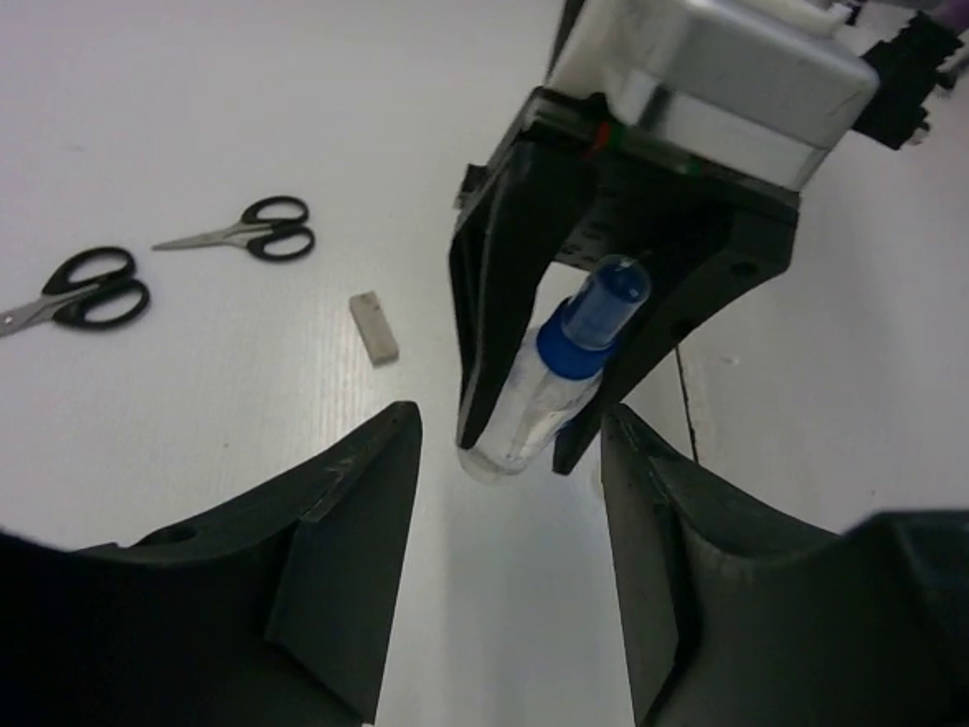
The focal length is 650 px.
Does reaching the bottle at x=558, y=362 with the camera take a longer move than reaching the black-handled scissors at x=68, y=303? Answer: No.
Dragging a cursor across the photo from the left edge to the right edge, which would it pass first, the black-handled scissors at x=68, y=303 or the bottle at x=558, y=362? Answer: The black-handled scissors.
If a robot that mixes up left and right were told to grab the one on the left in this view, which of the bottle at x=558, y=362 or the black-handled scissors at x=68, y=303 would it grab? Answer: The bottle.
